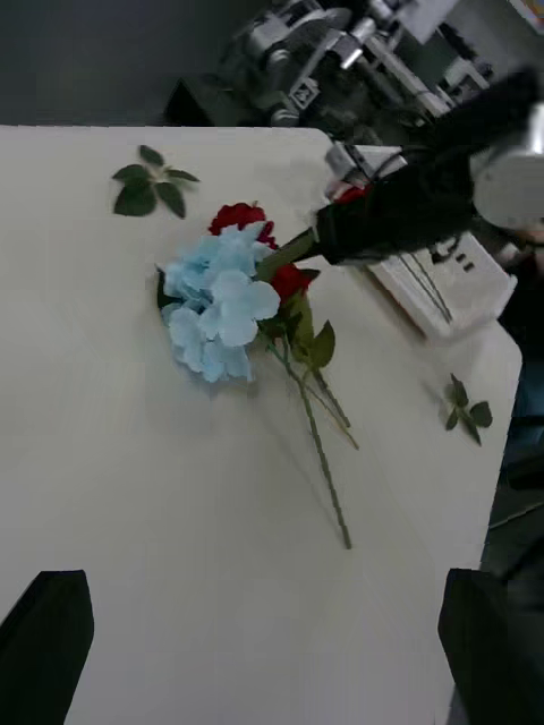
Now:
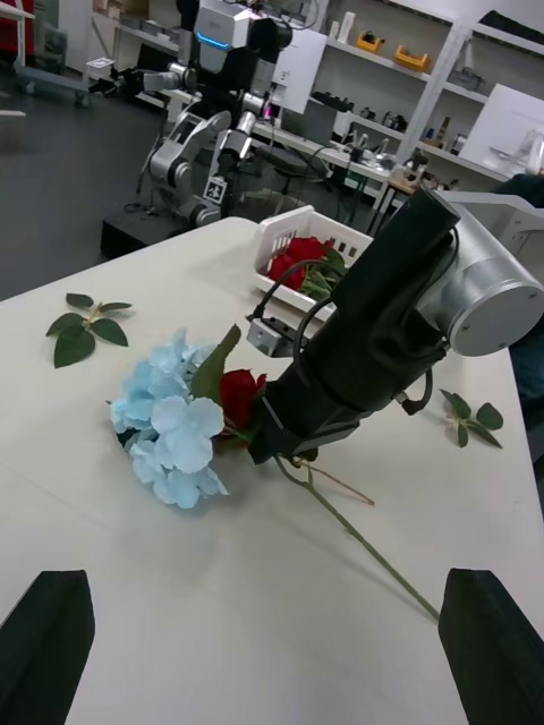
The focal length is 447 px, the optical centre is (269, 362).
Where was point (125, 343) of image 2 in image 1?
[182, 215]
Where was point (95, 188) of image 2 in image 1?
[180, 41]
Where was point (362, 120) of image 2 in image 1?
[477, 76]
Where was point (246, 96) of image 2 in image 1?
[375, 1]
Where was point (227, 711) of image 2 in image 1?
[185, 560]
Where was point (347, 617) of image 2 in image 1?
[303, 528]
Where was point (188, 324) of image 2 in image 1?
hidden
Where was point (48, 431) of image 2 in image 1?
[93, 270]
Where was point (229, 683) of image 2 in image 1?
[193, 540]
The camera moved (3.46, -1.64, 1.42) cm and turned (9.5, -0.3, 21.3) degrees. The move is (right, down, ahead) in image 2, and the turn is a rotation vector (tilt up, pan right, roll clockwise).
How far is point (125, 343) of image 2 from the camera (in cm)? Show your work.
Match in image 1: (182, 215)
Lens distortion: small
Corrected for the turn = (182, 215) rotated by (-9.5, 0.3, -21.3) degrees = (155, 331)
Shift in x = 155 − 125 = 30 px
Pixels from centre = 155 − 269 = -114 px
Depth = (focal length × move right − pixels from centre × move ahead) ÷ shift = (447 × 3.46 − (-114) × 1.42) ÷ 30 = (1546.62 − (-161.88)) ÷ 30 = 1708.5 ÷ 30 = 57.0 cm
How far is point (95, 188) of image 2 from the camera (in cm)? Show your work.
Match in image 1: (180, 41)
Lens distortion: too large to triangulate
Estimated depth ≈ 320.9 cm
